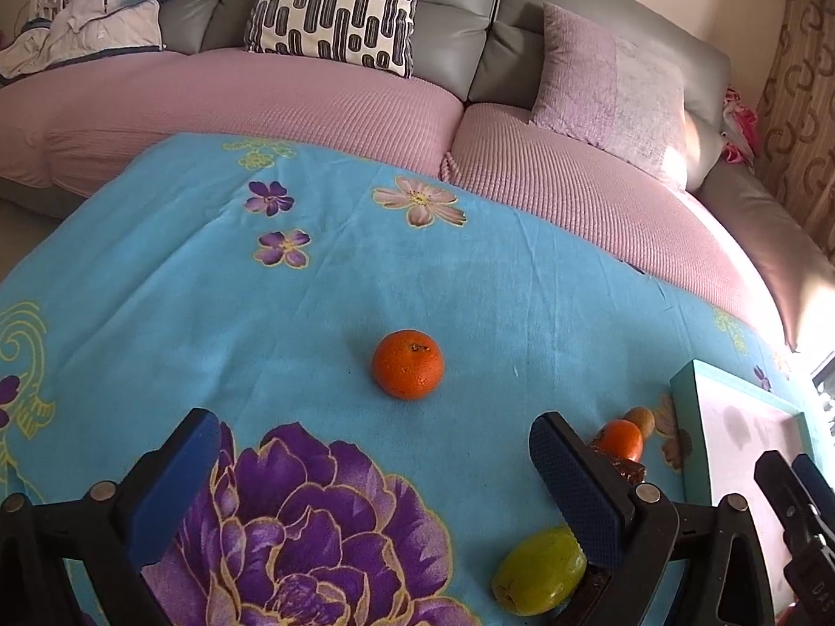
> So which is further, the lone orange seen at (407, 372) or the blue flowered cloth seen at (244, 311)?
blue flowered cloth
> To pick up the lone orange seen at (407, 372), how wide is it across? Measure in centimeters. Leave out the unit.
3.9
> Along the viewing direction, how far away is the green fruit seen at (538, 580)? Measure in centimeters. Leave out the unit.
11.6
